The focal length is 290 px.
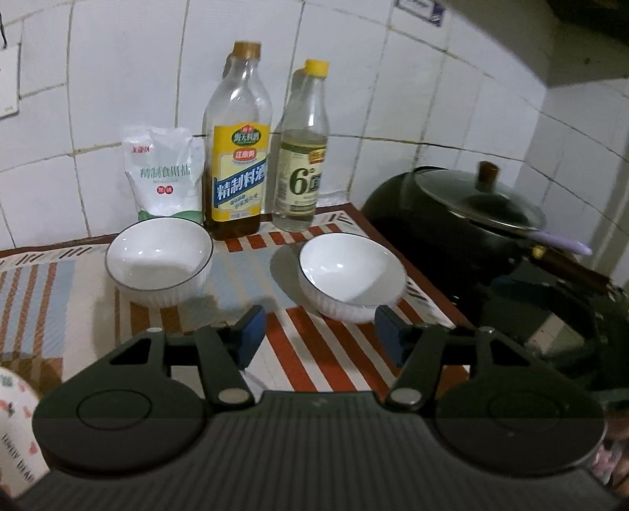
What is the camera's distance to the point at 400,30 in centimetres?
38.2

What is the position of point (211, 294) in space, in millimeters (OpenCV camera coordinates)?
(-120, 58, 314)

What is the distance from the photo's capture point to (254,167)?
0.359 meters

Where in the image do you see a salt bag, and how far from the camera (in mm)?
(165,173), 338 mm

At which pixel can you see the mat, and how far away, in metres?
(311, 354), 0.276 metres

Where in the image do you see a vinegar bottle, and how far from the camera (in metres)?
(303, 157), 0.378 metres

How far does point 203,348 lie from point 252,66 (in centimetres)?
32.5

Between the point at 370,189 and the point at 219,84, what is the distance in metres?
0.354

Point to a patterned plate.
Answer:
(16,425)

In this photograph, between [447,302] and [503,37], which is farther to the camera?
[503,37]

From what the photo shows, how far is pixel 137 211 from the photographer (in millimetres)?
370

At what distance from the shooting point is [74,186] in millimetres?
294

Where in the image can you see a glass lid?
[458,188]

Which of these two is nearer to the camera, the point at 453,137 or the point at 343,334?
the point at 343,334

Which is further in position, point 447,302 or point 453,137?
point 453,137

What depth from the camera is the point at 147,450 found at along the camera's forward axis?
3.8cm

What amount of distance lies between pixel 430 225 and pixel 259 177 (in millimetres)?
259

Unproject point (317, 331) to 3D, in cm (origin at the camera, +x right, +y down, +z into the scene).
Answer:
(0.0, 9.5, 30.1)

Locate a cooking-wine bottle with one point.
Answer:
(238,157)

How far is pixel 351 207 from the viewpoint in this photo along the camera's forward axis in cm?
54.1

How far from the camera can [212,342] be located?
86mm

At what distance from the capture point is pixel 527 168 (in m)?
0.832

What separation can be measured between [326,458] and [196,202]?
0.369 meters
